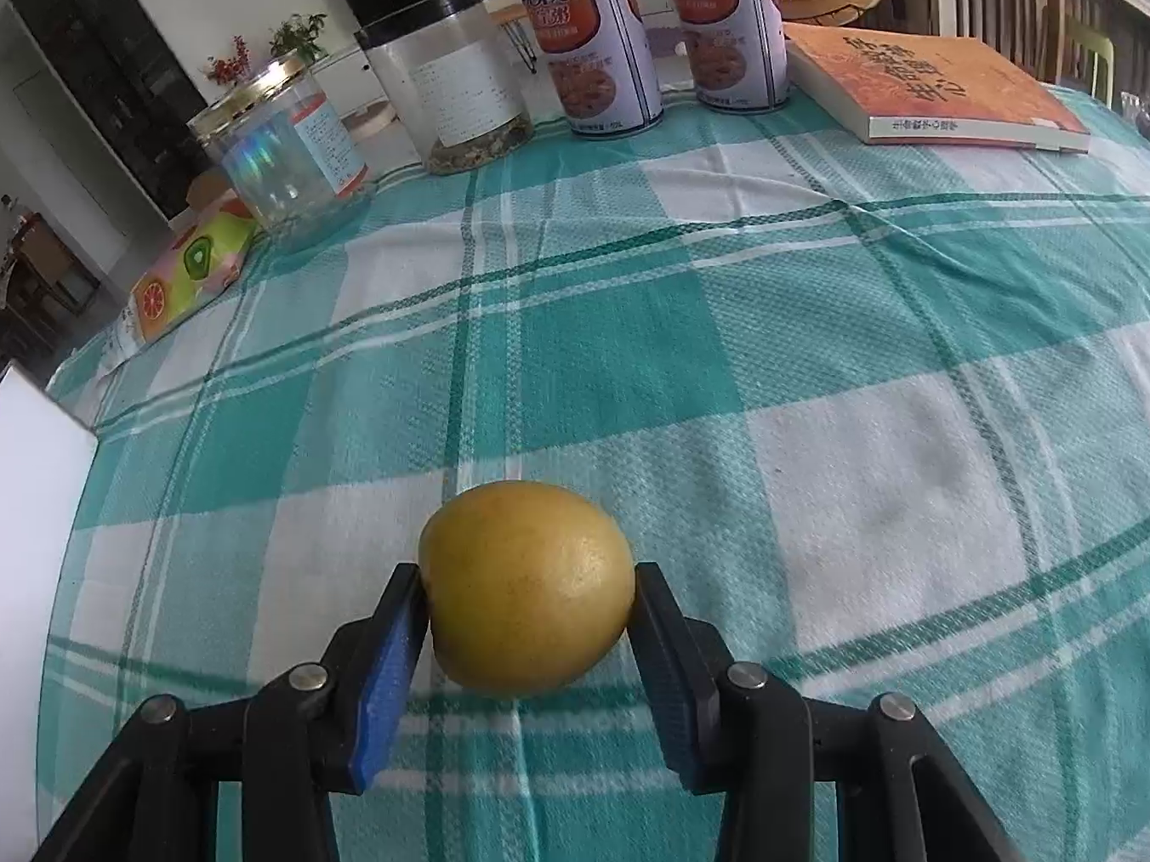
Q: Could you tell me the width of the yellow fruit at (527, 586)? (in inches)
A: ~1.7 in
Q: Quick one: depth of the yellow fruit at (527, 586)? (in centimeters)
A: ~9.4 cm
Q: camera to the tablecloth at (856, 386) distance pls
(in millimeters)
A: ~142 mm
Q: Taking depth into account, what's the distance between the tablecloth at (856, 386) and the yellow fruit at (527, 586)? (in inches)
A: ~4.8 in
